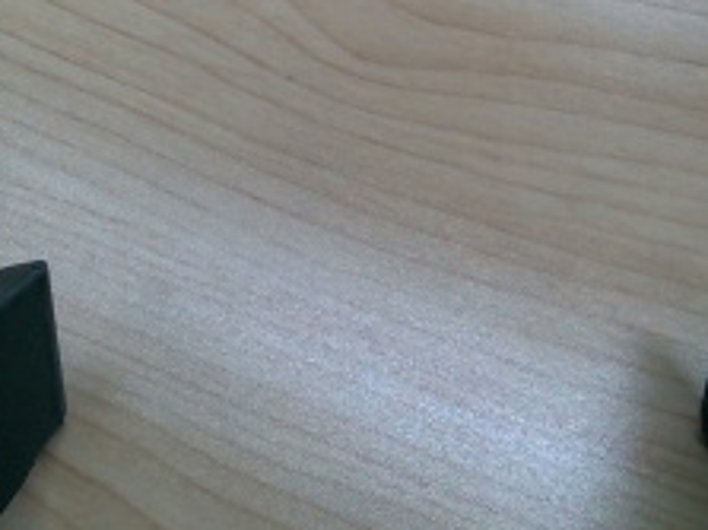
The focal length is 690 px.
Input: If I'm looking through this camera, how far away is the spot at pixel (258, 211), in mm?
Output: About 115 mm.
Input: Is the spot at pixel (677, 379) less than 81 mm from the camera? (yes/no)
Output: no
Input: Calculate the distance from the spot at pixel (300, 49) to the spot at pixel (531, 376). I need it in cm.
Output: approx 7.3 cm
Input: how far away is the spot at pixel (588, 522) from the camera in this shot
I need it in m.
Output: I'd estimate 0.097 m.
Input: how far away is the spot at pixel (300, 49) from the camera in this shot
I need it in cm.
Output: About 13.0 cm from the camera.
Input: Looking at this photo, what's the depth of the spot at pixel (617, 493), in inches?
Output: Around 3.9 in.
